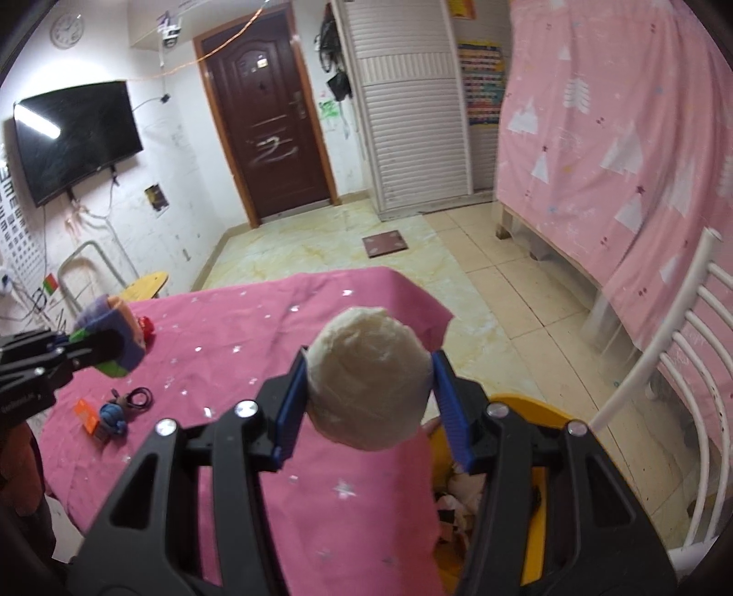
- If you were aiming the camera, would you swing it left or right to put the yellow bin at (541, 413) dead centre?
- Right.
- Which vertical edge of the frame is not the closest one to the yellow bin at (541, 413), left or right?
- Left.
